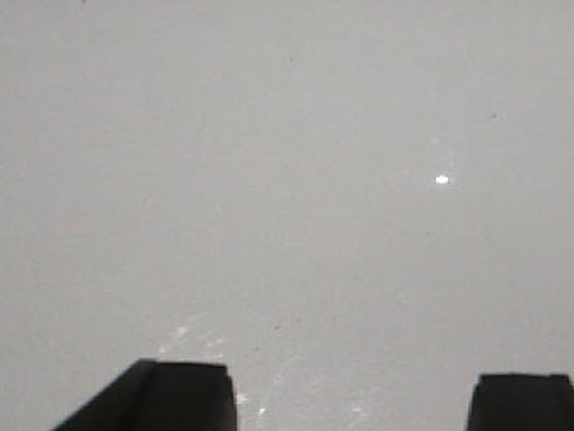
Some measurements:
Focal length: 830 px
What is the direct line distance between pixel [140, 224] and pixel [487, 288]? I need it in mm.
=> around 214 millimeters
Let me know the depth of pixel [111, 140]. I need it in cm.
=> around 59.6 centimeters
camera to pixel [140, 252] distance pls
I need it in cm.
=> around 49.9 centimeters
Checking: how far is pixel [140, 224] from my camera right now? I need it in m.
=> around 0.521 meters
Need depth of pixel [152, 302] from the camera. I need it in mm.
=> around 466 millimeters
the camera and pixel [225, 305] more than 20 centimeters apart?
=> yes
